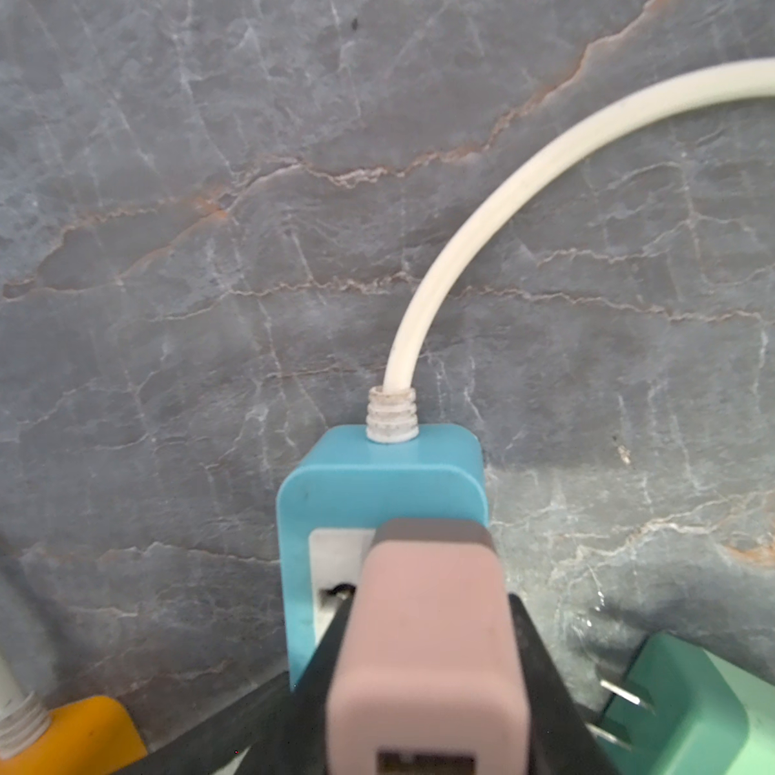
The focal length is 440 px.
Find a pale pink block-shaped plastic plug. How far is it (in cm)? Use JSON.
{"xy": [429, 690], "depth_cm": 5.3}
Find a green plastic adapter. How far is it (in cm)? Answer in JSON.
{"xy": [713, 722], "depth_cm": 10.6}
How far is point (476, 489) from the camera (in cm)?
9.6
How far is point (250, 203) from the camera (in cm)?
12.1
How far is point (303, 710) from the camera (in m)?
0.067
